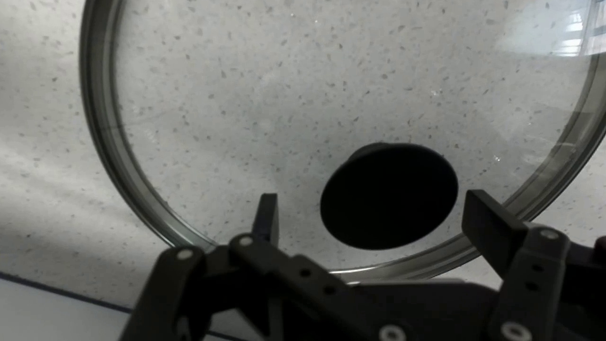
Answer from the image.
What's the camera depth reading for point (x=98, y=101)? 6.8 in
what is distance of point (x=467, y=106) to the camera 7.7 in
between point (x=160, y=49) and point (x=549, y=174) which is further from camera Point (x=549, y=174)
